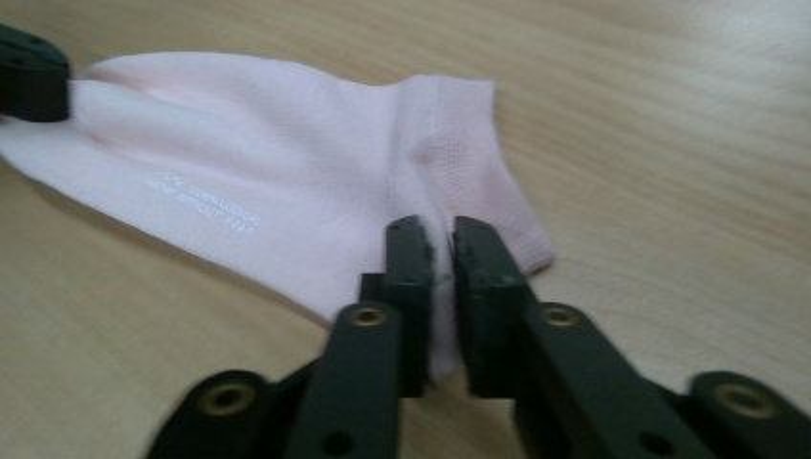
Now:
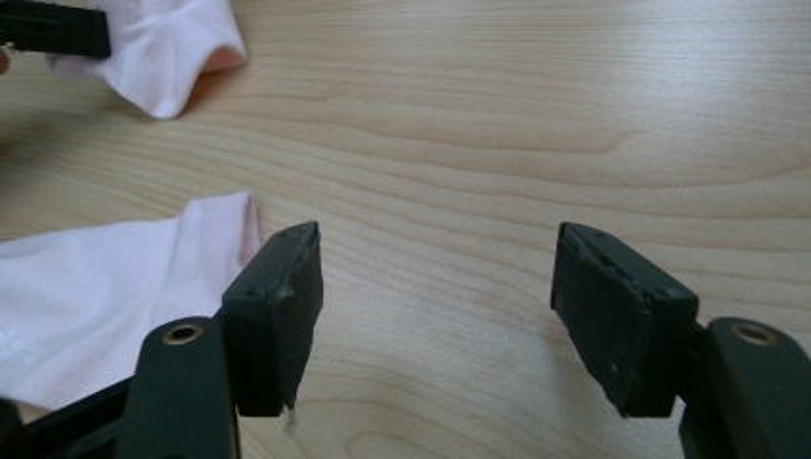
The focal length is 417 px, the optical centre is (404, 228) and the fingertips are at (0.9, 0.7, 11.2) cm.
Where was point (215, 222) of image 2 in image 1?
[455, 103]
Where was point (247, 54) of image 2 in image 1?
out of view
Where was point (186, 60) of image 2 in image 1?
out of view
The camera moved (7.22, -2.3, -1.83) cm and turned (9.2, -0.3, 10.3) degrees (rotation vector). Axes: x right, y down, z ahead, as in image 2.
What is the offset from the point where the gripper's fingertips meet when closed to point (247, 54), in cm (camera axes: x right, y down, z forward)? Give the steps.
Match in image 1: out of view, so can't triangulate
Depth ≈ 24.2 cm
Right of the camera = (x − centre x) × depth ÷ focal length = (247 − 404) × 24.2 ÷ 417 = -9.1 cm
Down from the camera = (y − centre y) × depth ÷ focal length = (54 − 228) × 24.2 ÷ 417 = -10.1 cm
From the fingertips = (right, down, depth) − fingertips = (-9.1, -10.1, 24.2) − (0.9, 0.7, 11.2) = (-10.0, -10.8, 13.0) cm
Between the fingers? no
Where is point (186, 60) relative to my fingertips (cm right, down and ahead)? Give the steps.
Match in image 1: out of view, so can't triangulate
Depth ≈ 22.5 cm
Right of the camera ≈ -11.9 cm
Down from the camera ≈ -9.2 cm
From the fingertips = (right, down, depth) − fingertips = (-11.9, -9.2, 22.5) − (0.9, 0.7, 11.2) = (-12.8, -9.9, 11.3) cm
Between the fingers? no
